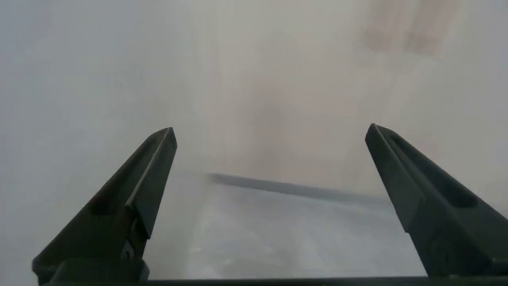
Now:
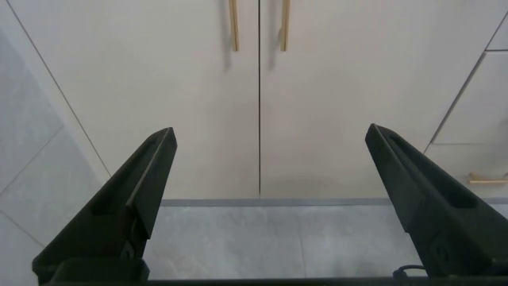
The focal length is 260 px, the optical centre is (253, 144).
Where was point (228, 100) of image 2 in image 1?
[351, 97]
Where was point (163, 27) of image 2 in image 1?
[322, 30]
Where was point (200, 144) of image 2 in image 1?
[311, 134]
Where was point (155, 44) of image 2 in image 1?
[309, 42]
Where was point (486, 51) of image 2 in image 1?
out of view
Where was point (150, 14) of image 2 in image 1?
[315, 19]
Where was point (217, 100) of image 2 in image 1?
[342, 96]
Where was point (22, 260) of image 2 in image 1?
[170, 204]
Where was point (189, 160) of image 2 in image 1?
[296, 146]
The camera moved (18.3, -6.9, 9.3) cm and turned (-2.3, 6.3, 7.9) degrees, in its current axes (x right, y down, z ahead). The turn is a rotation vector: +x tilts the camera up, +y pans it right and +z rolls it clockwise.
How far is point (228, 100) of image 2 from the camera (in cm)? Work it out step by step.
Match in image 1: (351, 97)
Lens distortion: small
With the camera's turn undone = (351, 97) rotated by (2.3, -6.3, -7.9) degrees = (313, 77)
Disparity in x = 313 - 228 = 85 px
Pixels from centre = 313 - 253 = 60 px
Depth = (focal length * move right - pixels from centre * move ahead) / disparity = (260 * 18.3 - 60 * 9.3) / 85 = (4758 - 558) / 85 = 4200 / 85 = 49.4 cm
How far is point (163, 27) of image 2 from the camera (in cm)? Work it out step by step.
Match in image 1: (322, 30)
Lens distortion: small
With the camera's turn undone = (322, 30) rotated by (2.3, -6.3, -7.9) degrees = (276, 13)
Disparity in x = 276 - 163 = 113 px
Pixels from centre = 276 - 253 = 23 px
Depth = (focal length * move right - pixels from centre * move ahead) / disparity = (260 * 18.3 - 23 * 9.3) / 113 = (4758 - 213.9) / 113 = 4544.1 / 113 = 40.2 cm
